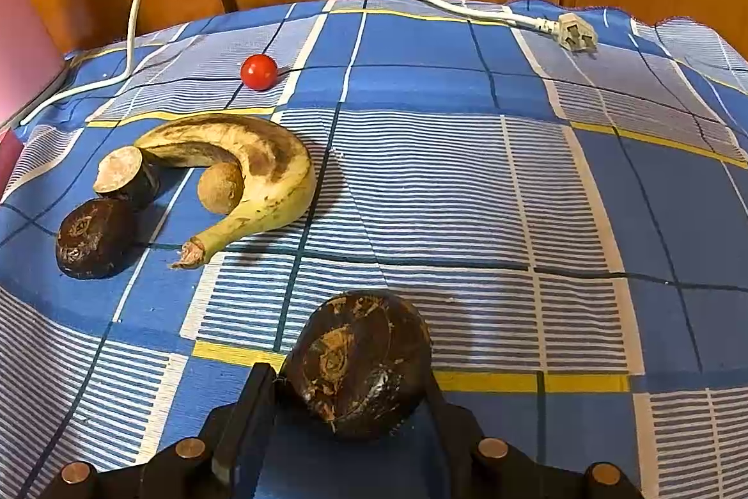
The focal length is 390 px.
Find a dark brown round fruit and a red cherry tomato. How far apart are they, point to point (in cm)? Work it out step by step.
Dark brown round fruit: at (358, 363), depth ~ 10.1 cm
Red cherry tomato: at (258, 71), depth ~ 23.5 cm
Difference in the image plane ~ 16.6 cm
Depth difference = 23.5 - 10.1 = 13.4 cm
Straight-line distance = sqrt(difference in the image plane**2 + depth difference**2) = sqrt(16.6**2 + 13.4**2) = 21.3 cm
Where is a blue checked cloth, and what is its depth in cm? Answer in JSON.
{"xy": [476, 205], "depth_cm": 16.6}
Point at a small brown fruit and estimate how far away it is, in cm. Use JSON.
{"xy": [220, 186], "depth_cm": 16.8}
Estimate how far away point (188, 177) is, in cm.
20.1
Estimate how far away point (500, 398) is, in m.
0.116
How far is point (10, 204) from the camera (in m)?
0.179
